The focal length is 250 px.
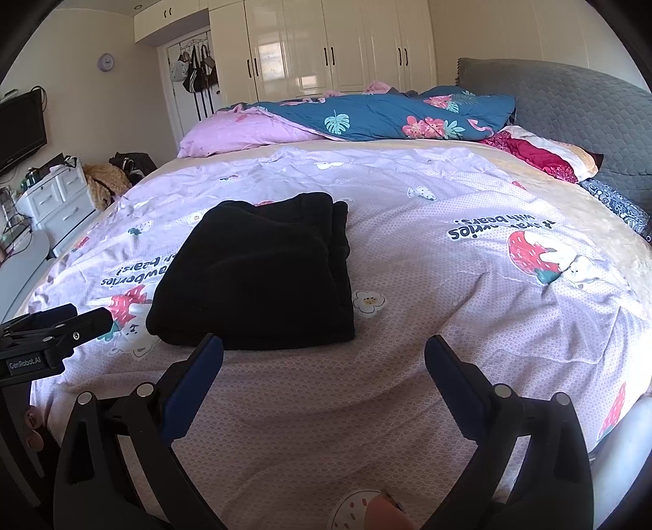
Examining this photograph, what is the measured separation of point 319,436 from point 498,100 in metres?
1.603

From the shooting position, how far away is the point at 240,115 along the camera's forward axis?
1093mm

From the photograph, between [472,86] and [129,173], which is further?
[129,173]

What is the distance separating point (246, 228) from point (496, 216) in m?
0.392

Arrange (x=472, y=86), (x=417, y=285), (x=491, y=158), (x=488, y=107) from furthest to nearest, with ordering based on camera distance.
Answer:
(x=472, y=86)
(x=488, y=107)
(x=491, y=158)
(x=417, y=285)

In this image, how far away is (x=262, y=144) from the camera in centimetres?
108.7

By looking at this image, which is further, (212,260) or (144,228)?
(144,228)

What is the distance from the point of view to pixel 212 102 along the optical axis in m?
2.530

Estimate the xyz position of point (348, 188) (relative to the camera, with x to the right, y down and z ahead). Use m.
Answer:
(0.047, -0.159, 0.479)

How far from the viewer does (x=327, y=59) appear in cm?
191.0

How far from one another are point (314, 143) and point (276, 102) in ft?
1.417

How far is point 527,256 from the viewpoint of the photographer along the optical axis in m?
0.262

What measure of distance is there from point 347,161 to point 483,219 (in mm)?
385

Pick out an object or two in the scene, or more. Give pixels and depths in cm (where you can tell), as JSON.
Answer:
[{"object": "TV", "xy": [20, 126]}, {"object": "blue floral quilt", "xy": [387, 114], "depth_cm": 86.5}, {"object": "grey padded headboard", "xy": [571, 106]}]

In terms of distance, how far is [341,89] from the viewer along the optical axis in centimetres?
215.4

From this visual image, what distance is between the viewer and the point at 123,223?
0.506 meters

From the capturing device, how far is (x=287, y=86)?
6.862ft

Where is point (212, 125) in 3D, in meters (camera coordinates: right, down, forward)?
(-0.596, -0.759, 1.078)
